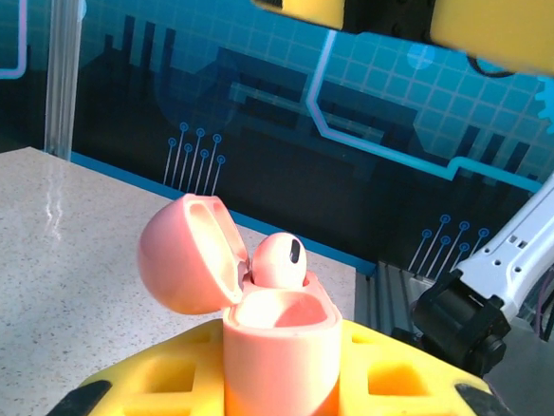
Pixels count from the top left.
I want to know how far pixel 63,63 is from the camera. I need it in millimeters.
730 mm

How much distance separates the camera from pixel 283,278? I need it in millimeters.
87 mm

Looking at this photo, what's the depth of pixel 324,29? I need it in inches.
24.8 in

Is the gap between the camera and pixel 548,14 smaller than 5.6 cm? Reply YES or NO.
NO

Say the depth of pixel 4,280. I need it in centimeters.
41.5 cm

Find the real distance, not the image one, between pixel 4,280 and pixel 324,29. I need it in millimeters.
592 mm

